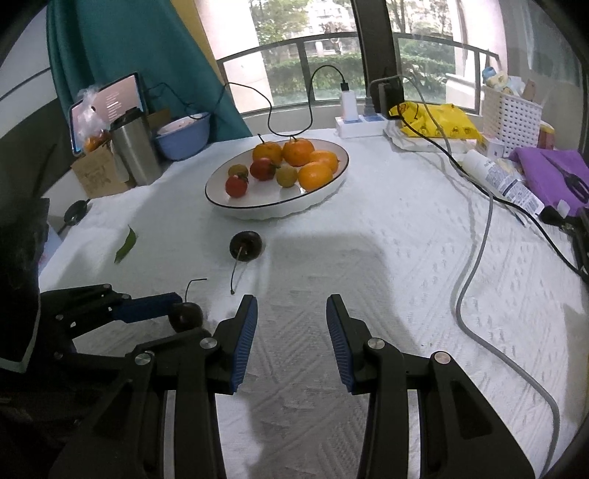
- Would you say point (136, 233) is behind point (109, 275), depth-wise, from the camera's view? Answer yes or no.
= yes
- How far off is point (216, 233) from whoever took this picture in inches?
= 9.3
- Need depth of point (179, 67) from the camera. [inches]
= 14.6
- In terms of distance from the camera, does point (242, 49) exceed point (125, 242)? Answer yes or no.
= yes
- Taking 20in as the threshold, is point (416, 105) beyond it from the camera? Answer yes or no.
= no
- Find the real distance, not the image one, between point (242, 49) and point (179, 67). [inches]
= 64.1
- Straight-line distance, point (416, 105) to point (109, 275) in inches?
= 19.6
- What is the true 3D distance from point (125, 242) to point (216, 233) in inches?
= 6.4
